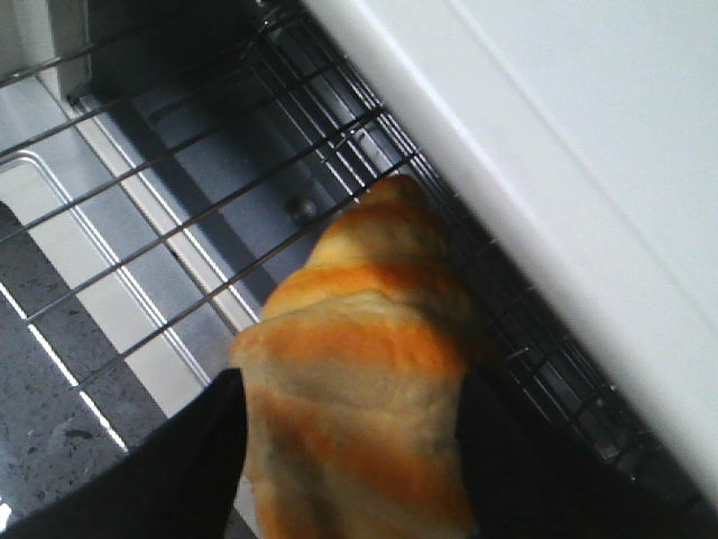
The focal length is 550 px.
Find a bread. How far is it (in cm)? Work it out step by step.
Location: (360, 350)
Opposite edges: (231, 357), (484, 357)
Size in pixels = 484 - 231 = 253 px
Real size ≈ 6.7 cm
Depth = focal length × real size / size in pixels = 550 × 6.7 / 253 = 14.6 cm
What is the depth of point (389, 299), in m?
0.146
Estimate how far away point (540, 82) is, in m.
0.079
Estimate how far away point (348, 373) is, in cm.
13.5
